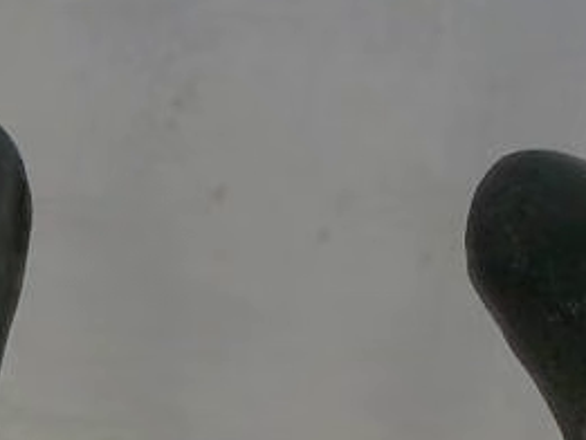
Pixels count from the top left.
Estimate the distance from the camera to the spot at pixel (176, 438).
1. 359 cm
2. 144 cm
3. 227 cm
4. 91 cm
Answer: 4
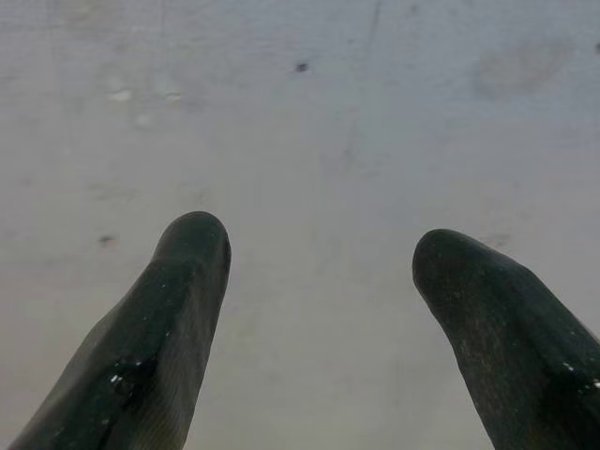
Estimate the distance from the camera to the spot at pixel (214, 72).
1. 29 cm
2. 16 cm
3. 5 cm
4. 8 cm
Answer: 1
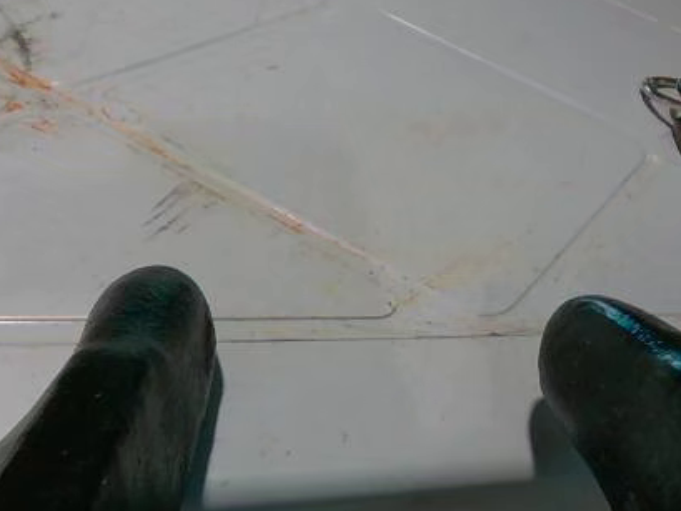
Estimate the distance from the camera to the spot at pixel (583, 393).
1. 5 cm
2. 10 cm
Answer: 2
